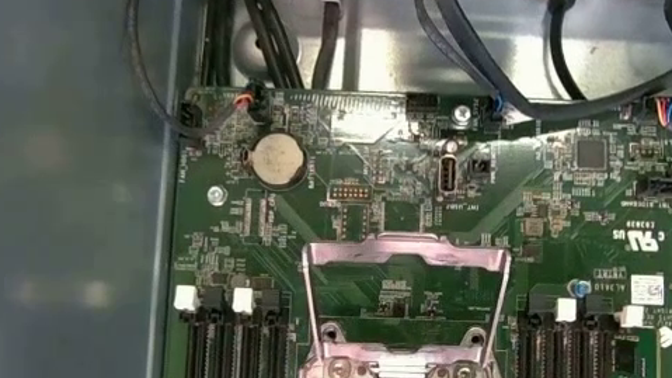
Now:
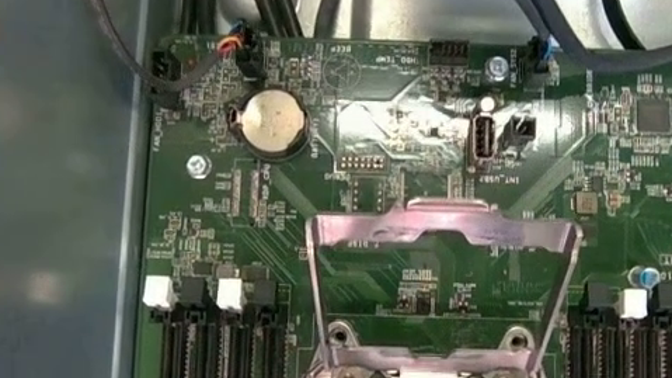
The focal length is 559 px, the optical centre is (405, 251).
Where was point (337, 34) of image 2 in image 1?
[331, 81]
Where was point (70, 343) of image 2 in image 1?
[118, 338]
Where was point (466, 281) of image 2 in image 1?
[434, 290]
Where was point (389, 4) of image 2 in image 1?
[375, 57]
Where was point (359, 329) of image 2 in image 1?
[347, 328]
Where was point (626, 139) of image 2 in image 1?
[568, 174]
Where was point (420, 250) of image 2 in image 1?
[397, 265]
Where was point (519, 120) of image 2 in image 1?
[477, 160]
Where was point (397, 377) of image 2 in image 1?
[377, 367]
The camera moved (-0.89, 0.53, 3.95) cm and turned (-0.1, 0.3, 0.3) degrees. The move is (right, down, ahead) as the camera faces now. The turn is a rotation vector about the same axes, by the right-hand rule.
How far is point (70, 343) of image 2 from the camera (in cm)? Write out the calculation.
Same point in image 1: (118, 338)
Lens distortion: small
Without the rotation = (118, 338) rotated by (0.1, -0.3, -0.3) degrees = (115, 339)
Parallax in x = 115 - 70 = 45 px
Pixels from centre = 115 - 405 = -290 px
Depth = (focal length · move right - pixels from centre · move ahead) / parallax = (559 · (-0.89) - (-290) · 3.95) / 45 = (-497.51 - (-1145.5)) / 45 = 647.99 / 45 = 14.4 cm
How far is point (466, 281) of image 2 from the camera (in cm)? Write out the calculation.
Same point in image 1: (434, 290)
Lens distortion: small
Without the rotation = (434, 290) rotated by (0.1, -0.3, -0.3) degrees = (431, 289)
Parallax in x = 431 - 466 = -35 px
Pixels from centre = 431 - 405 = 26 px
Depth = (focal length · move right - pixels from centre · move ahead) / parallax = (559 · (-0.89) - 26 · 3.95) / (-35) = (-497.51 - 102.7) / (-35) = -600.21 / (-35) = 17.1 cm
